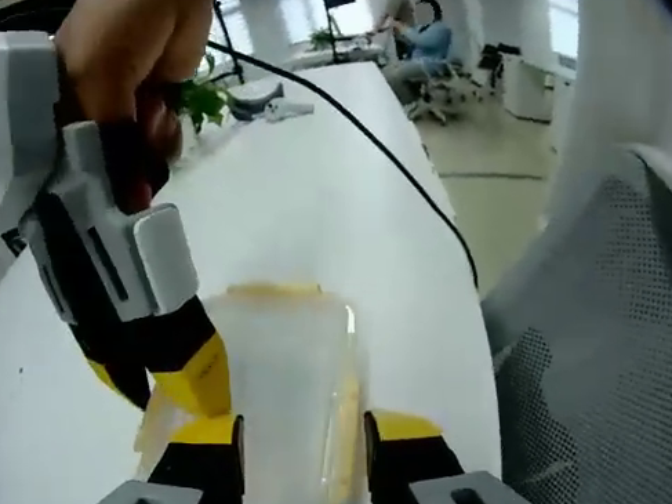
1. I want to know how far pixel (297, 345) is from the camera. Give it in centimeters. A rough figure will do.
approximately 23 centimeters
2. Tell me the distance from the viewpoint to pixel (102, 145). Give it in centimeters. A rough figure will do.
approximately 6 centimeters
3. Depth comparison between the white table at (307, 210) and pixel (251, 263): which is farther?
the white table at (307, 210)
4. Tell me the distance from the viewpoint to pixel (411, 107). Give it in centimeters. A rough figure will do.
approximately 248 centimeters
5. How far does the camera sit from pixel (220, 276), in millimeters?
approximately 302 millimeters
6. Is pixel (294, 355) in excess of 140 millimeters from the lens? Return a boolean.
true
